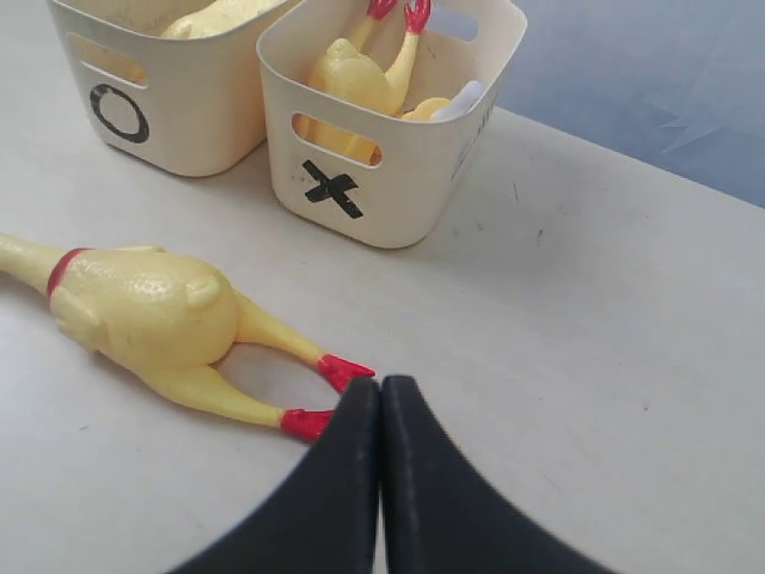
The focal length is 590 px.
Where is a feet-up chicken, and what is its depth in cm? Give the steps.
Position in the image: (155, 310)
Opposite edges: (141, 378), (211, 265)
Apparent size = √((211 − 141)² + (378 − 265)²) = 133 px
Physical size ≈ 8.5 cm
Distance = focal length × physical size / apparent size = 590 × 8.5 / 133 = 37.7 cm
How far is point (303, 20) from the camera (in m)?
0.505
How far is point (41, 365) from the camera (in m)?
0.409
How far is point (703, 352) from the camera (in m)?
0.490
